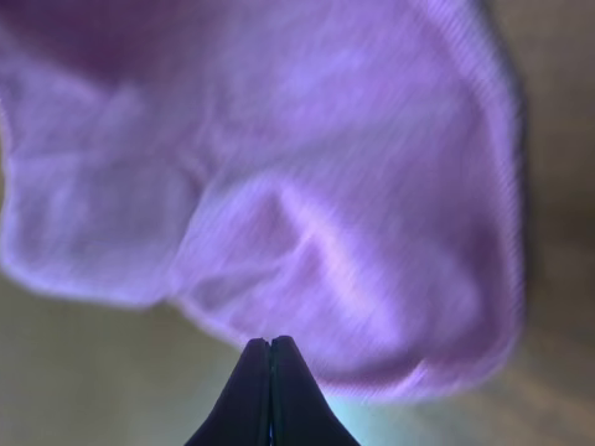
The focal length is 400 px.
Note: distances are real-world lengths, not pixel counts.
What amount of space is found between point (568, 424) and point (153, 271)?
0.629 feet

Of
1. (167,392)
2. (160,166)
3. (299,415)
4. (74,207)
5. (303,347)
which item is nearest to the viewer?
(299,415)

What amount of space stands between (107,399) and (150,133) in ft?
0.513

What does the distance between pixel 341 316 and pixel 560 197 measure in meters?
0.094

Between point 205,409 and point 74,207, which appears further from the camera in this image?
point 74,207

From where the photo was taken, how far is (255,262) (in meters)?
0.193

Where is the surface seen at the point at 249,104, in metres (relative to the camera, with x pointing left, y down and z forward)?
(0.025, -0.062, 0.210)

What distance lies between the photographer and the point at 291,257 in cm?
18.6

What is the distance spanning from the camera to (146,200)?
22.7cm

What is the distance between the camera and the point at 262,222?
0.638ft

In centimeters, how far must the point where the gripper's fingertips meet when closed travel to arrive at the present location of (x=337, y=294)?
8.4

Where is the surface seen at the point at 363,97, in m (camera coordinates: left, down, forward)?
(-0.030, -0.057, 0.186)

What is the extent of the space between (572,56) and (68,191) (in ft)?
0.895

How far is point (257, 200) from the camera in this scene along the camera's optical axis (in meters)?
0.195

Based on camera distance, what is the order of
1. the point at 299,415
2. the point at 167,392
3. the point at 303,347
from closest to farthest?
the point at 299,415, the point at 303,347, the point at 167,392

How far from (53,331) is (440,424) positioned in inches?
8.92

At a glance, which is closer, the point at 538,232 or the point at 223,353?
the point at 538,232

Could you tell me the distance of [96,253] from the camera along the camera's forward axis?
236 millimetres

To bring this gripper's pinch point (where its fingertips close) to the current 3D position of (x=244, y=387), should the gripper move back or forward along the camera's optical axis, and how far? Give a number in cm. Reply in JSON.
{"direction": "back", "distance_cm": 2.4}

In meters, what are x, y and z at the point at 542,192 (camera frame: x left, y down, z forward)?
(-0.090, -0.011, 0.156)

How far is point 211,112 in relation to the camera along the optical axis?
219 mm

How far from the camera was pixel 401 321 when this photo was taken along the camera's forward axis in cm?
16.5

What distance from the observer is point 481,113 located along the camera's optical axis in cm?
16.6

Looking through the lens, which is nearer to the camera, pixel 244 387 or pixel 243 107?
pixel 244 387

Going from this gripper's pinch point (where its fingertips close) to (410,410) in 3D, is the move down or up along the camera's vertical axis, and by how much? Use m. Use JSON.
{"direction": "down", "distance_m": 0.039}

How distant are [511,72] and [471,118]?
2.3 cm

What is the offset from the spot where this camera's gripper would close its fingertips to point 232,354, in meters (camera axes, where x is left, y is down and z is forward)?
(0.024, 0.030, 0.099)
